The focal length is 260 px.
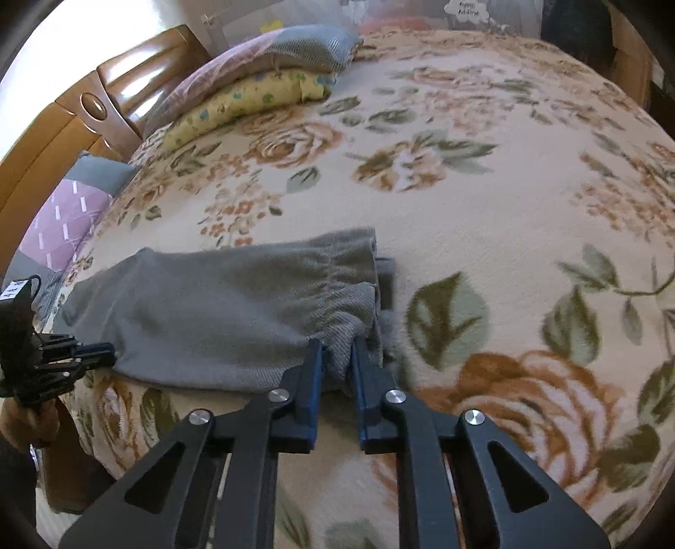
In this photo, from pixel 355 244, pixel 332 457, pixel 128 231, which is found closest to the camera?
pixel 332 457

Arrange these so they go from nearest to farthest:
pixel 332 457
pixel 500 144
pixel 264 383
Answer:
pixel 332 457, pixel 264 383, pixel 500 144

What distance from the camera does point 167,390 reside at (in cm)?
17.7

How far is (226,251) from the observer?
0.229m

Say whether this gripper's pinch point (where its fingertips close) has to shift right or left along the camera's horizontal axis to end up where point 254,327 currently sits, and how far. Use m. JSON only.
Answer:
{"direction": "left", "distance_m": 0.058}

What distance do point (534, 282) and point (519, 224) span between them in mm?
56

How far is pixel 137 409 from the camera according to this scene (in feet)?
0.560

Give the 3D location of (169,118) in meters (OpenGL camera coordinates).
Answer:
(-0.446, 0.431, -0.492)

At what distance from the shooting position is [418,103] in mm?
319

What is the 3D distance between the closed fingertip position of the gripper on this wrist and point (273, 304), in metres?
0.068

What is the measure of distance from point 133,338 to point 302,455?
0.216m

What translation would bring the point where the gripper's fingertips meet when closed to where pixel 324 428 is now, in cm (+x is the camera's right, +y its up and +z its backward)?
(-0.7, -5.2, -0.5)

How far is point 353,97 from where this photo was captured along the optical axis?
38.3cm

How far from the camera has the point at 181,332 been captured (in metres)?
0.197

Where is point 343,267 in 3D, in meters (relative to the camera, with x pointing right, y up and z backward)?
(0.005, 0.007, -0.167)

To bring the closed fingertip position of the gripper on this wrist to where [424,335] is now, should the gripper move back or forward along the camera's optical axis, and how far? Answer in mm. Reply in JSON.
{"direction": "forward", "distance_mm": 23}

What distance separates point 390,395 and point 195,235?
313 millimetres

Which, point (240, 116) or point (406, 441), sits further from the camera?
point (240, 116)

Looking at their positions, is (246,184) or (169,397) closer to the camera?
(169,397)

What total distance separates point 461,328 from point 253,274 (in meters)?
0.156

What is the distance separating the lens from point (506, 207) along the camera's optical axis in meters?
0.183

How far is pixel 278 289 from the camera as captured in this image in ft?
0.597

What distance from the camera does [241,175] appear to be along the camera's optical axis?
345mm

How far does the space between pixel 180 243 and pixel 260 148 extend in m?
0.198

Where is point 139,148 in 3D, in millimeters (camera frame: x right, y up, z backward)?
(-854, 564, -784)

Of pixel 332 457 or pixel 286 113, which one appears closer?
pixel 332 457

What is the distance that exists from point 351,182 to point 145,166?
2.636 ft
